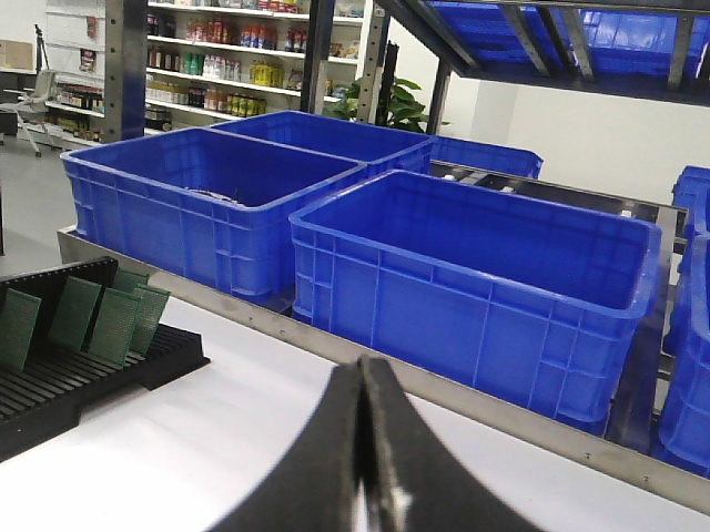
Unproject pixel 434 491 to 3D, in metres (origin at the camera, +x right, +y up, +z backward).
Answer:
(0.010, -0.030, -0.069)

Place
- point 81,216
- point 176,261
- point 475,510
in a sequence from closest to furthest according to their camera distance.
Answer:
point 475,510
point 176,261
point 81,216

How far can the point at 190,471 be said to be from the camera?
0.499 m

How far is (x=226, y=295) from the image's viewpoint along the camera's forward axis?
804 millimetres

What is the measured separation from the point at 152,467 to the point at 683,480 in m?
0.508

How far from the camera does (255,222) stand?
74.1 cm

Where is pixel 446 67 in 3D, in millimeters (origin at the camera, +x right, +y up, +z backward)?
(411, 808, -2377)

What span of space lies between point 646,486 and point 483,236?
0.435 metres

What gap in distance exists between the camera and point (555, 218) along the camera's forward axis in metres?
0.832

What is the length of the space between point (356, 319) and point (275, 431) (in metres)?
0.189

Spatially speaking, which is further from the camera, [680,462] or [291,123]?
[291,123]

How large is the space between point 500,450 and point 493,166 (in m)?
1.753

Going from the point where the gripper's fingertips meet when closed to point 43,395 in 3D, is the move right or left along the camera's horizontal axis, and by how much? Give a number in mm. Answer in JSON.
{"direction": "left", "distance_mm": 293}

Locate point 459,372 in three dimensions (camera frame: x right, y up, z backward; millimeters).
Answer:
(128, -142, -650)

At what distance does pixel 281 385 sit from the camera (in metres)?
0.657

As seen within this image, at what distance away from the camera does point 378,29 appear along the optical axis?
179.7 centimetres

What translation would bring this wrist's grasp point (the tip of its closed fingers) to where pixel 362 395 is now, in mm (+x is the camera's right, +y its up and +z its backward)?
(-1, 7, 20)

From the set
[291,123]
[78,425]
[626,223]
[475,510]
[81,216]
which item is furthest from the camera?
[291,123]

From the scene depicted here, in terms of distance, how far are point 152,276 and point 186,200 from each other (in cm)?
17.0

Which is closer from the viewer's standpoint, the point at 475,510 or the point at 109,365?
the point at 475,510

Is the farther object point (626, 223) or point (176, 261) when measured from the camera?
point (176, 261)

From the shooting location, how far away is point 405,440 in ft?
0.266

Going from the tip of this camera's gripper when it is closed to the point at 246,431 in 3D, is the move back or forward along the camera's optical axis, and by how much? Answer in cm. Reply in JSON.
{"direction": "forward", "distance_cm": 44.6}

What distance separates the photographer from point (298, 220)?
0.702 meters

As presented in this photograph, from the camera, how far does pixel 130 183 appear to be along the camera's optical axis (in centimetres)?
83.4

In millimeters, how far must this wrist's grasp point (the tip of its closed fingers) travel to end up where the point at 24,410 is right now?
492

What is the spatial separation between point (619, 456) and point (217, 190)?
0.898 meters
